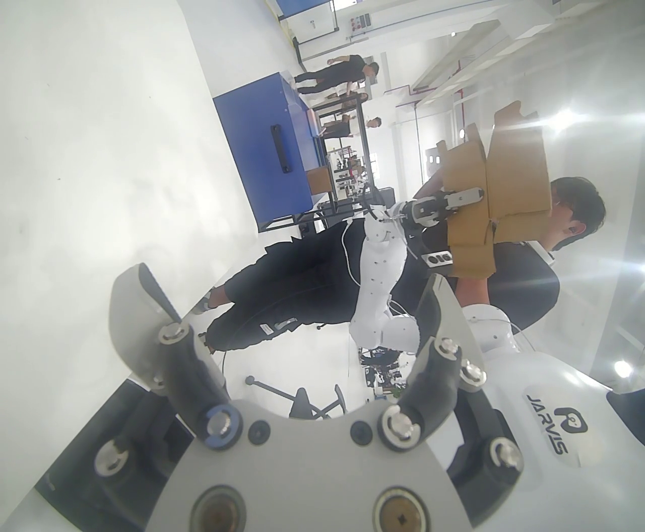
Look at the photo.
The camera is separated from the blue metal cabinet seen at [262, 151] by 74.6 centimeters.
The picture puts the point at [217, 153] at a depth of 56.8 centimeters.
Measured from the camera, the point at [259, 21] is 331.1 centimeters away.
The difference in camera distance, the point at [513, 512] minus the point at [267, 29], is -342.0 centimeters.
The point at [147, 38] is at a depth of 39.3 centimeters.
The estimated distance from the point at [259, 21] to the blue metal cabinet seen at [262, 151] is 417.8 centimeters.
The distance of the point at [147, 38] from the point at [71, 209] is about 37.4 centimeters.
